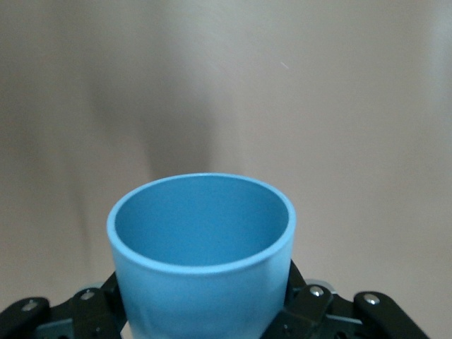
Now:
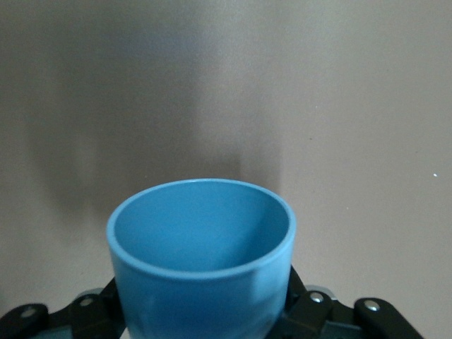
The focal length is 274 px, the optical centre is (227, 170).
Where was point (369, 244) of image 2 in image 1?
[249, 116]
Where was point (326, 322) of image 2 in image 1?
on the gripper
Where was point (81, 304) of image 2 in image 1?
on the gripper
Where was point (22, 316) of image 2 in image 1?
on the gripper
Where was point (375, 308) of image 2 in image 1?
on the gripper
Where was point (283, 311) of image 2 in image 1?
on the gripper
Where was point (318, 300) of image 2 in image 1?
on the gripper
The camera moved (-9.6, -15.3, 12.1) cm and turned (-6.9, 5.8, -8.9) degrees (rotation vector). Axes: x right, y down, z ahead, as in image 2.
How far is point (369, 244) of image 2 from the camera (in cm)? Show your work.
In image 1: (249, 116)
Lens distortion: small
Without the rotation = (249, 116) rotated by (6.9, -5.8, 8.9) degrees = (232, 83)
Disparity in y = 83 − 244 = -161 px
Pixels from centre = 83 − 170 = -87 px
Depth = (focal length × move down − pixels from centre × move ahead) / disparity = (274 × (-15.3) − (-87) × 12.1) / (-161) = (-4192.2 − (-1052.7)) / (-161) = -3139.5 / (-161) = 19.5 cm
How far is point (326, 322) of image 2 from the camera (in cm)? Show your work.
In image 1: it moves with the camera, so can't triangulate
Estimated depth ≈ 9.8 cm
